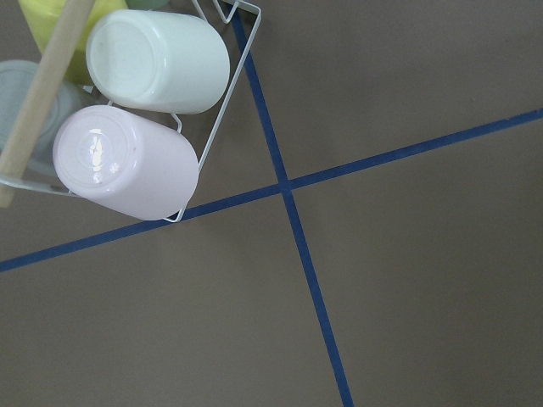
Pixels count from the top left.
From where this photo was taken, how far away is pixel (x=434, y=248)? 39.2 centimeters
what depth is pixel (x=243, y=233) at 39.2 centimeters
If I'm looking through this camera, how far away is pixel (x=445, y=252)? 39.2 centimeters
